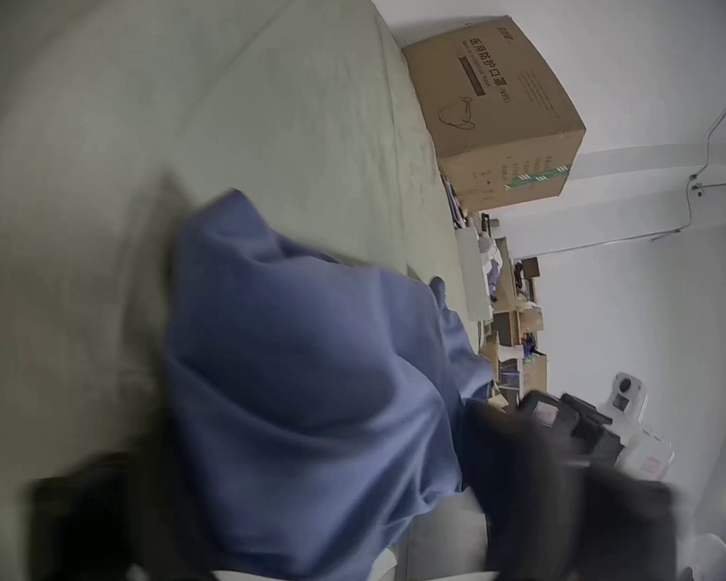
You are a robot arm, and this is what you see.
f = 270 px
Estimate, in the real 3D scene, the distance from the spot at 428,264 to the spot at 305,53.
Answer:
11.5 inches
Taking depth into account, what's the distance between the spot at 542,279 and the spot at 418,248?
Answer:
Straight line: 118.3 inches.
What depth does the camera see the spot at 451,250 at?
Answer:
23.6 inches.
